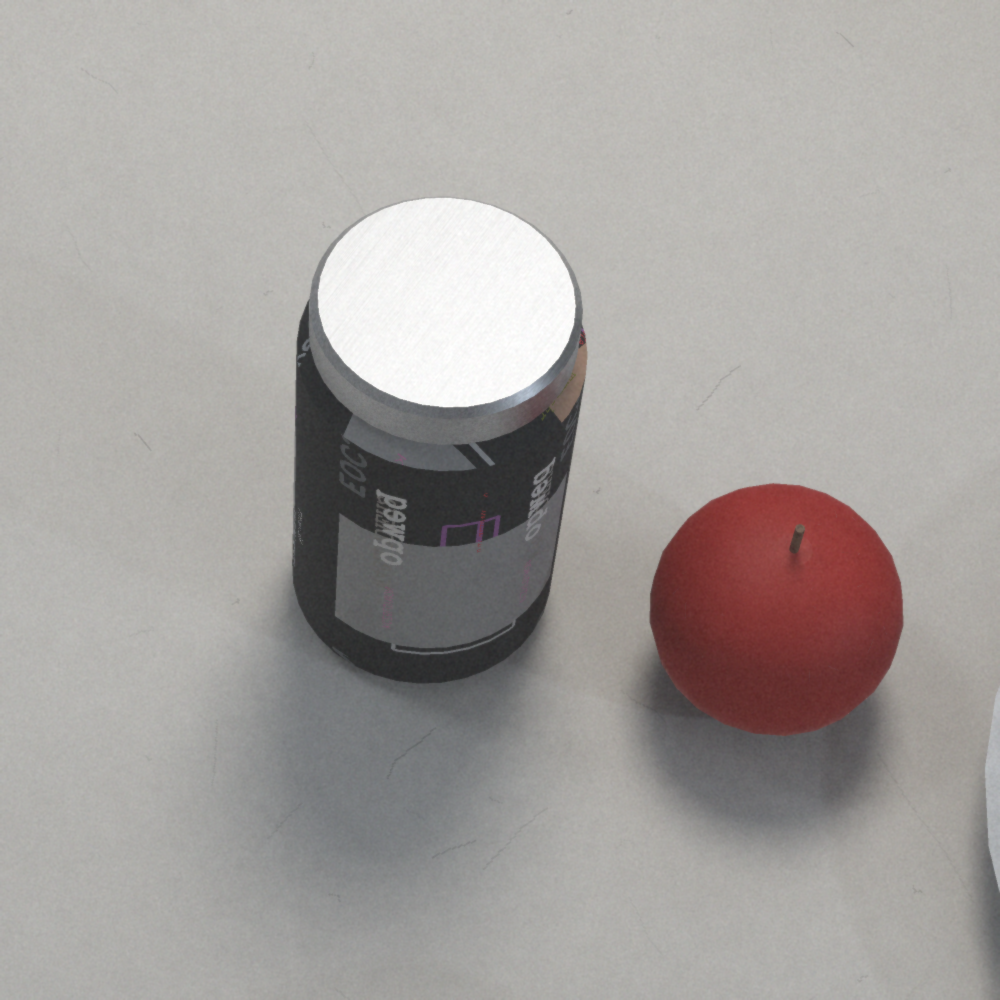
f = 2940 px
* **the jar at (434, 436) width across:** 0.069m
